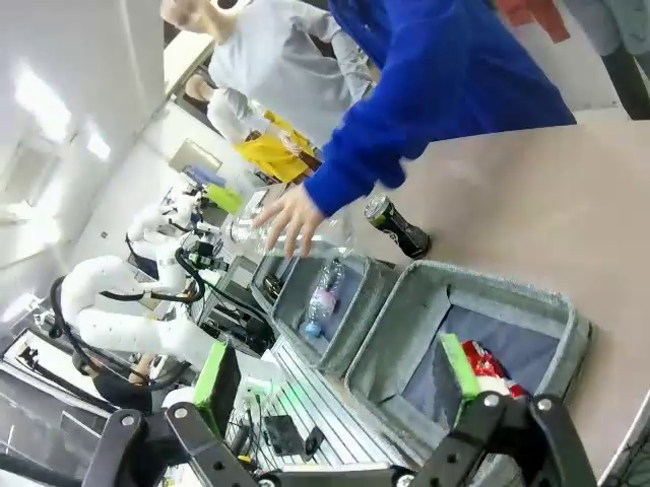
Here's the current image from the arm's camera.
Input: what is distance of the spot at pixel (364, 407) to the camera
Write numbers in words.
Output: Eighteen inches.
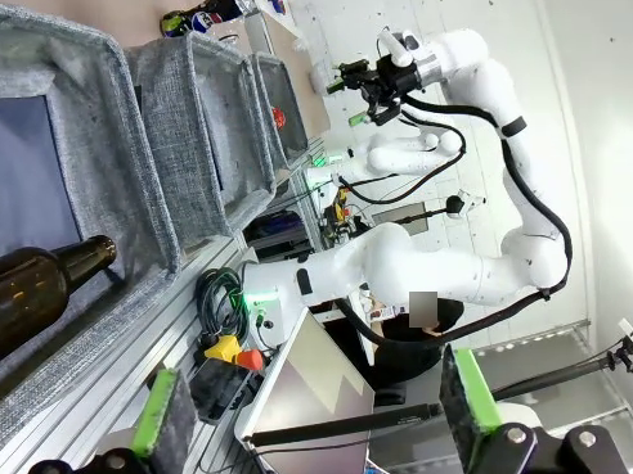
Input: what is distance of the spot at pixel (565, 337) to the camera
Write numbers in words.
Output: One hundred forty-one inches.
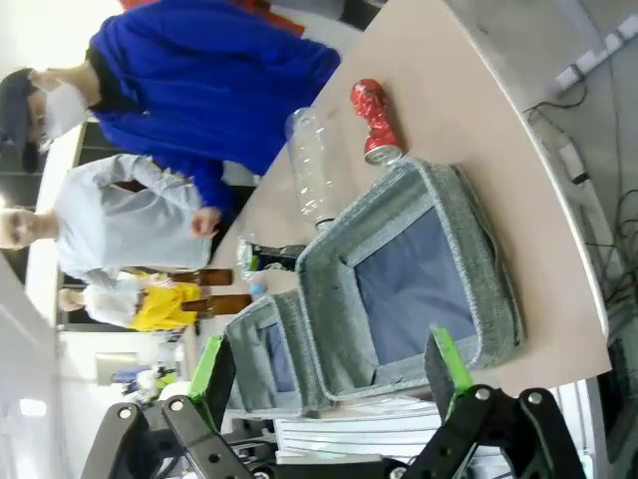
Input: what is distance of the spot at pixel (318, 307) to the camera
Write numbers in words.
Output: Twenty-one inches.
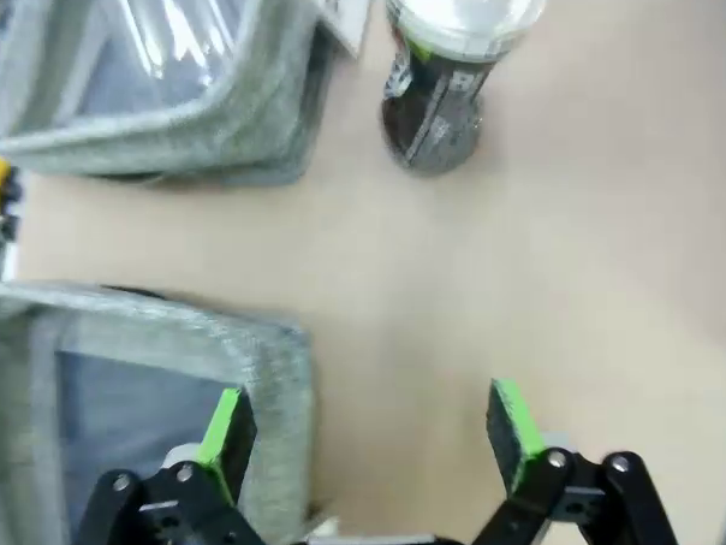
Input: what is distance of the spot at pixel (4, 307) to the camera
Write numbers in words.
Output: Eight inches.
